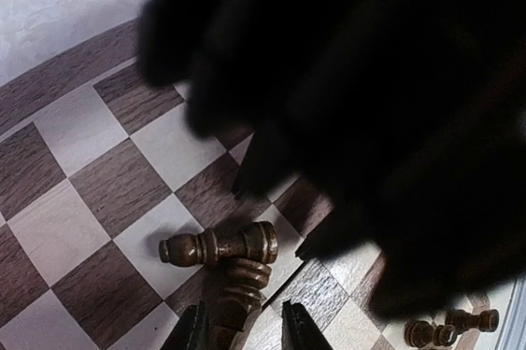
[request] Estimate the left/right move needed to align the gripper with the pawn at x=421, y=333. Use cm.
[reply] Best guess: 9.1 cm right.
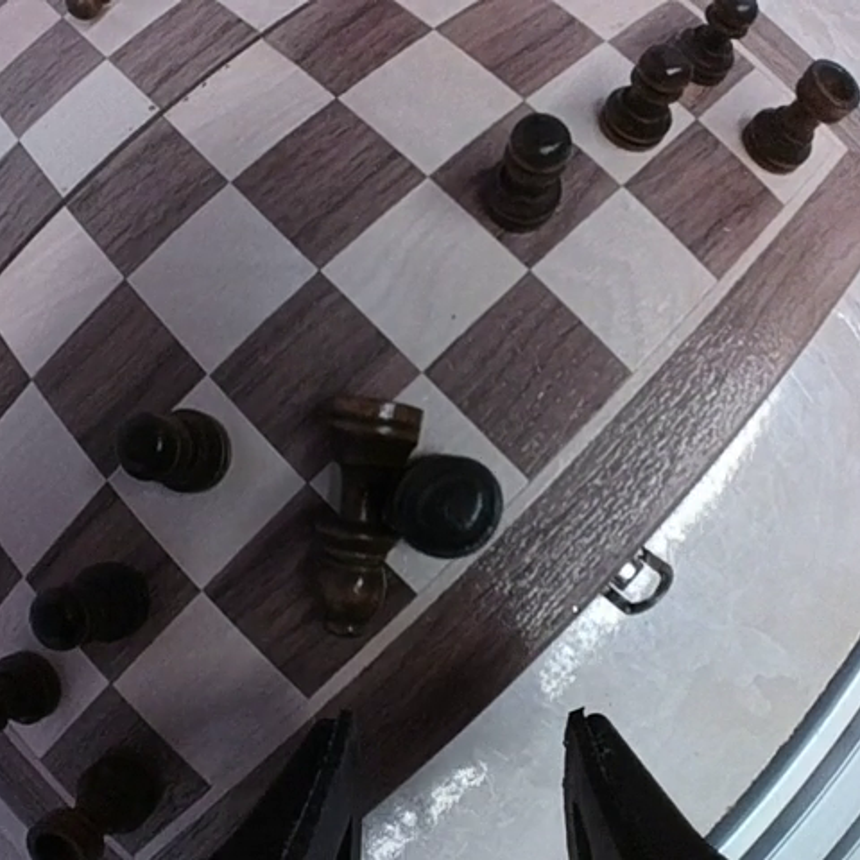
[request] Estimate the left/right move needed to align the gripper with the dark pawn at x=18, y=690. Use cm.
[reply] Best guess: 8.9 cm left.
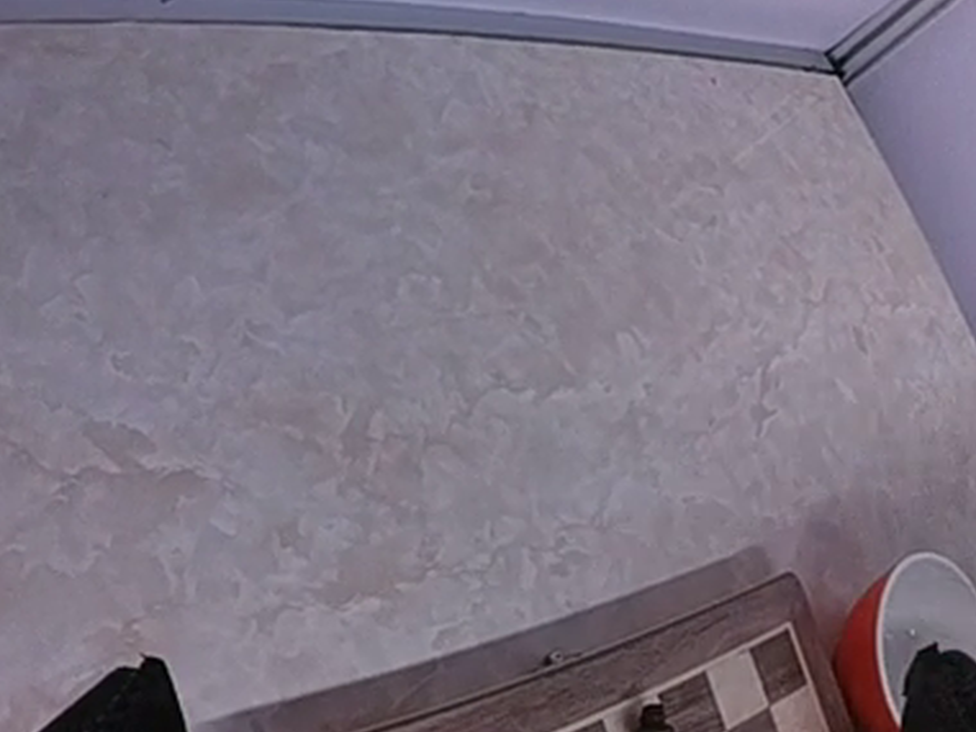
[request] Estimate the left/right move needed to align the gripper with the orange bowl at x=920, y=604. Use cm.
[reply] Best guess: 21.9 cm right.
